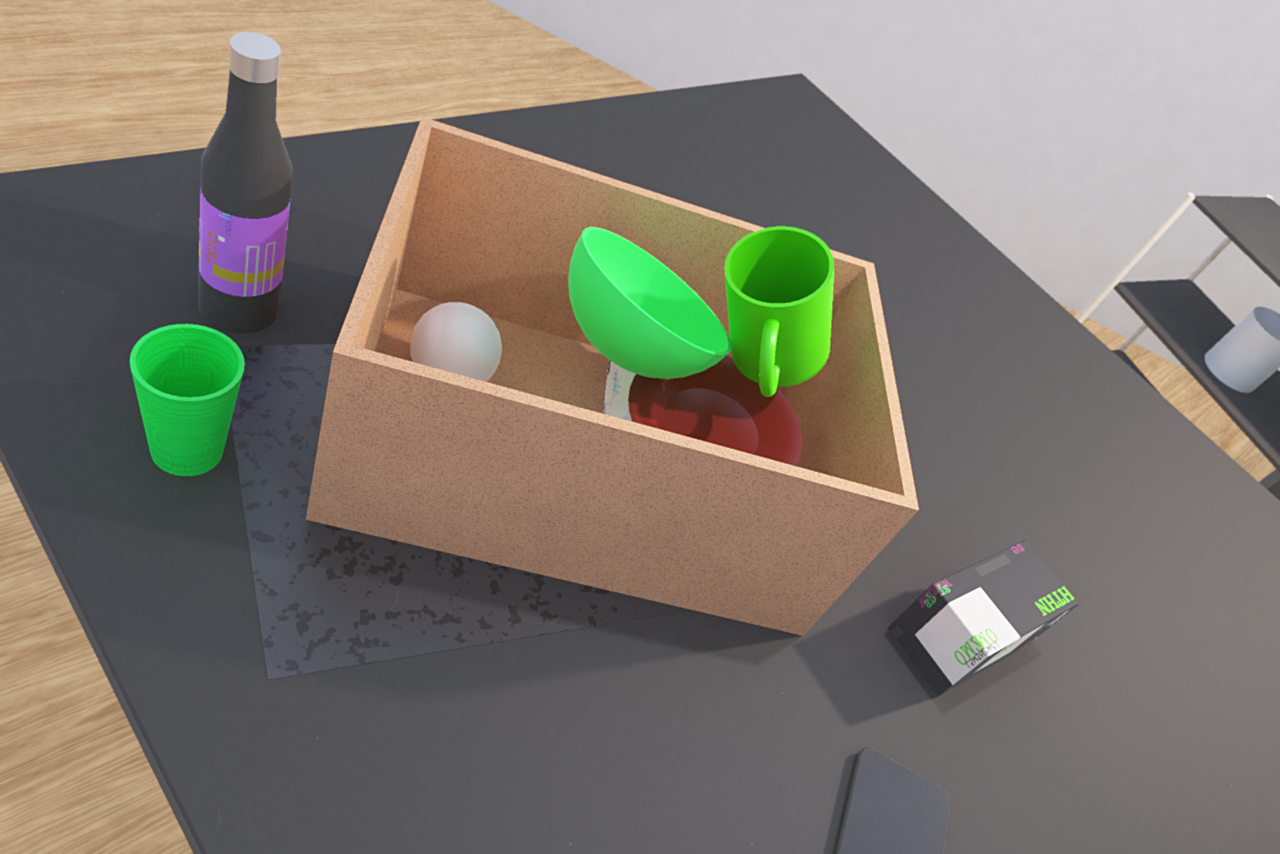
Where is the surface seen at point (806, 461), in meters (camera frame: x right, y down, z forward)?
(0.139, 0.029, 0.831)

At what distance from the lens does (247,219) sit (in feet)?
2.28

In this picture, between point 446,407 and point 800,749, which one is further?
point 800,749

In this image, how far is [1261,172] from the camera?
269.9 cm

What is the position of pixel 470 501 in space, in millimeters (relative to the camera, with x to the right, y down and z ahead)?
(-114, 50, 665)

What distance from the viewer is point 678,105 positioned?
124.0 centimetres

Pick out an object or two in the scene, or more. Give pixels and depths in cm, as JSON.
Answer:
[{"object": "box", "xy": [981, 616], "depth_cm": 74.9}, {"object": "bowl", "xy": [628, 322], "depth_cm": 67.9}]

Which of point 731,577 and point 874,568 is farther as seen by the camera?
point 874,568

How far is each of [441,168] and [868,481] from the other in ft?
1.32

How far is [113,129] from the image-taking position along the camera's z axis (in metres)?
2.21

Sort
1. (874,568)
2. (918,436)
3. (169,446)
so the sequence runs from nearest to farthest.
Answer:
(169,446), (874,568), (918,436)

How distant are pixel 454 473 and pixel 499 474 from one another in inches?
1.16

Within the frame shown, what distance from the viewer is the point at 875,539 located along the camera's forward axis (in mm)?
675

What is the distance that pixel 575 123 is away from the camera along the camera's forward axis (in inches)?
44.62

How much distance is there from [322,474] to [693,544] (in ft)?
0.83

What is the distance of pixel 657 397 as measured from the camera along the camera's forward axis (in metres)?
0.77

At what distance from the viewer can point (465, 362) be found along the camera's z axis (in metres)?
0.76

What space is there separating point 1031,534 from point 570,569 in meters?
0.47
